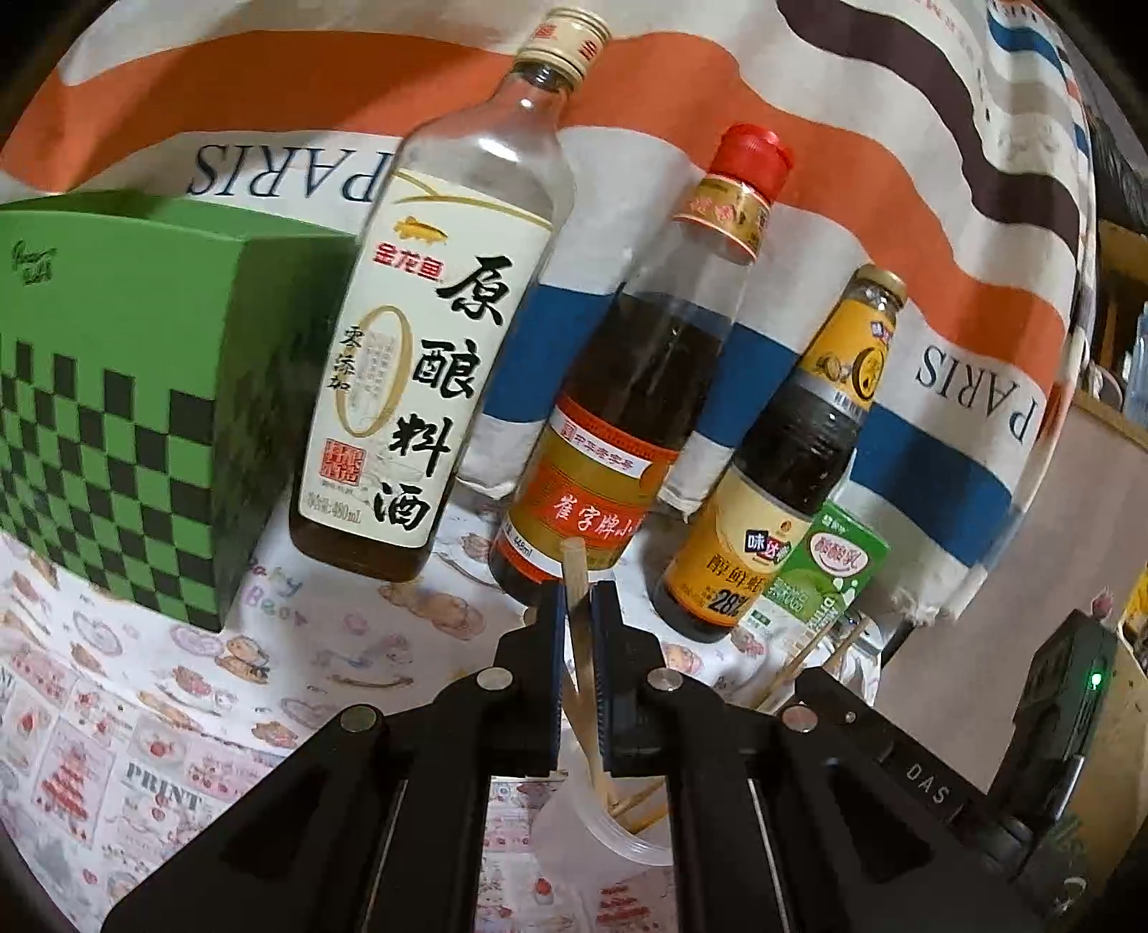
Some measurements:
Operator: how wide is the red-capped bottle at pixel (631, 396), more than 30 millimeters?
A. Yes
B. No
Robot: A
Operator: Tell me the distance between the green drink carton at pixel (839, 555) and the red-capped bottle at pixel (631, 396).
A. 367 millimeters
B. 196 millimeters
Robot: B
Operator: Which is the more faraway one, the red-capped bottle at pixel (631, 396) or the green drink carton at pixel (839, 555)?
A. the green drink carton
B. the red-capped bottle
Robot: A
